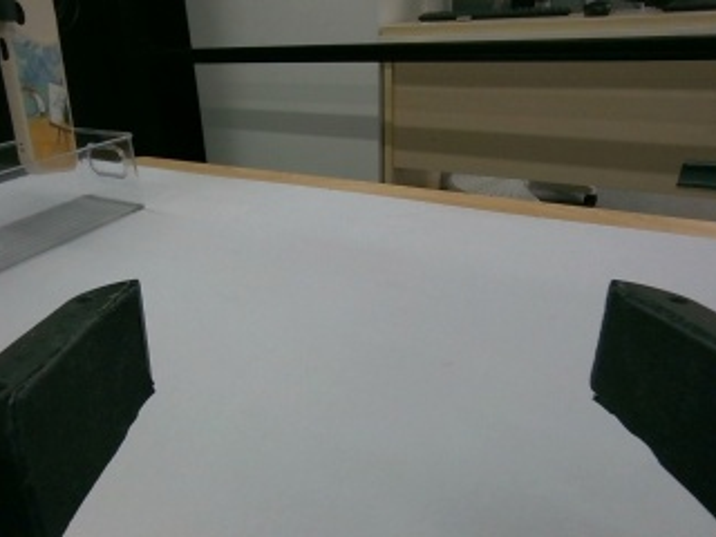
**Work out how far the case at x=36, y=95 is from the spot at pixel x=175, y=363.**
Approximately 0.297 m

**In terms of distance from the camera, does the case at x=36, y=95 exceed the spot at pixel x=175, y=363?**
Yes

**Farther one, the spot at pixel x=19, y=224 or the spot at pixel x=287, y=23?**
The spot at pixel x=287, y=23

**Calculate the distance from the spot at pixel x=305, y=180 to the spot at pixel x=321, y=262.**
Approximately 0.276 m

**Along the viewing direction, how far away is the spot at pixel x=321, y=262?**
Approximately 0.358 m

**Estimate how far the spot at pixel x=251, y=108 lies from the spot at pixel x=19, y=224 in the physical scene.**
Approximately 1.447 m

